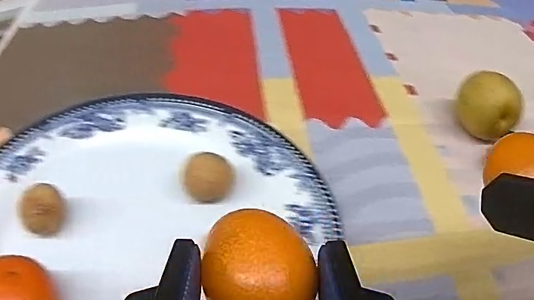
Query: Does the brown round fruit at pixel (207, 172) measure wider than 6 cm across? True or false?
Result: False.
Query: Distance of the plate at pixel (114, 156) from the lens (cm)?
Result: About 27.0 cm.
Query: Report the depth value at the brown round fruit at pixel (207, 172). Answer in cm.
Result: About 23.9 cm.
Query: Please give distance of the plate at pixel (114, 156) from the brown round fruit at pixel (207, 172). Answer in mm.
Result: About 68 mm.
